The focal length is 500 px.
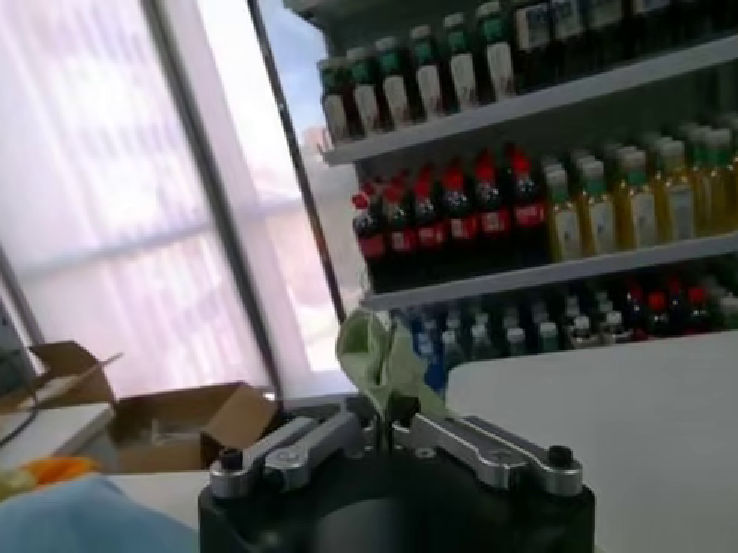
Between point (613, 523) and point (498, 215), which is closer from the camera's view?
point (613, 523)

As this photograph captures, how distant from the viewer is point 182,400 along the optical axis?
7.239ft

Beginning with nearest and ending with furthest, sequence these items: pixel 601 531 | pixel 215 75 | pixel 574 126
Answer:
pixel 601 531, pixel 574 126, pixel 215 75

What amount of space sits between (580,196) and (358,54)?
1.880 ft

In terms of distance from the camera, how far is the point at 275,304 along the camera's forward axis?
205.5 centimetres

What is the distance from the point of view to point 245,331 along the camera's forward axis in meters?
2.127

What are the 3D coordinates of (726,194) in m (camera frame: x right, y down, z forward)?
(0.710, -0.162, 1.010)

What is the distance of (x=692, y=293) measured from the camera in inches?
42.13

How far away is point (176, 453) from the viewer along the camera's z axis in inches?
71.54

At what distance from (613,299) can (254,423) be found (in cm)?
137.7

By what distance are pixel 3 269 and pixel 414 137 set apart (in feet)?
7.190

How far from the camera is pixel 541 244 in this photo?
1118 millimetres

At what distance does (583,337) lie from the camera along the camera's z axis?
1.136m

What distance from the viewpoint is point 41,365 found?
2289 mm

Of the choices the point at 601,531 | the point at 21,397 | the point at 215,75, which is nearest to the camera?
the point at 601,531

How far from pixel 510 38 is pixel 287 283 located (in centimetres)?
126.8

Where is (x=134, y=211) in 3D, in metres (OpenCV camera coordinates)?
(-0.988, -0.274, 2.044)

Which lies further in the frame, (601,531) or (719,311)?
(719,311)

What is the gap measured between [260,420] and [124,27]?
62.34 inches

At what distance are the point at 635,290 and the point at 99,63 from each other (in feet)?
6.518

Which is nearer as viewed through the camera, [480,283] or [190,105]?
[480,283]

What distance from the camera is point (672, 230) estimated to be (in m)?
1.041

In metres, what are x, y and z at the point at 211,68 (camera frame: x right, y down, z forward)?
(-0.575, -0.754, 1.783)
